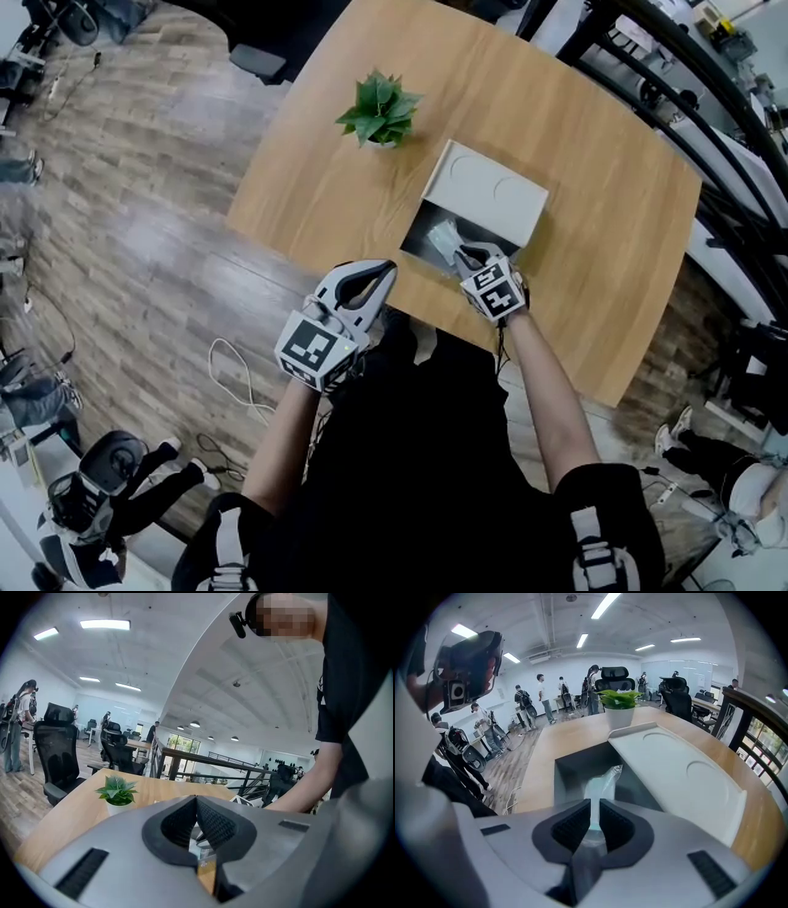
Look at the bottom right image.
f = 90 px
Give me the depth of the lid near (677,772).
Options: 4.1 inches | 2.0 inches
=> 4.1 inches
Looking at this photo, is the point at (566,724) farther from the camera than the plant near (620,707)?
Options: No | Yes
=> Yes
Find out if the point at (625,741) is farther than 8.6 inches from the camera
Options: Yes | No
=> No
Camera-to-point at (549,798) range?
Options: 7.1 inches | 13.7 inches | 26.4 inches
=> 7.1 inches
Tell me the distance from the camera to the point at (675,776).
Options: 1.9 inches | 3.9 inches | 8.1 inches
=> 3.9 inches
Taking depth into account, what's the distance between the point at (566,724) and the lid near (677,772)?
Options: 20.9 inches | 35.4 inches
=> 20.9 inches
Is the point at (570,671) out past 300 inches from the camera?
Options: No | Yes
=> No
